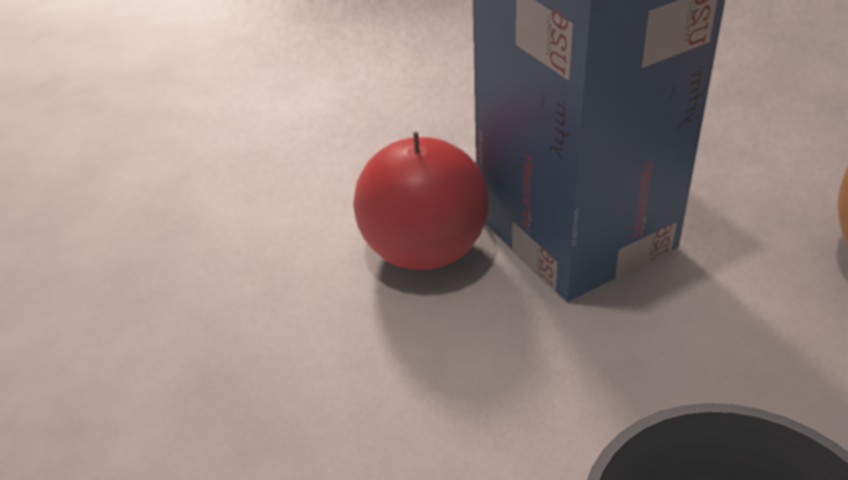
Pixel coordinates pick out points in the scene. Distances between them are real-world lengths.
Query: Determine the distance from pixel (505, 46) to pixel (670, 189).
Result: 3.9 inches
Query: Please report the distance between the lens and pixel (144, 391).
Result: 14.2 inches
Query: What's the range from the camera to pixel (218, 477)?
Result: 12.9 inches
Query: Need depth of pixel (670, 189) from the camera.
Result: 14.9 inches
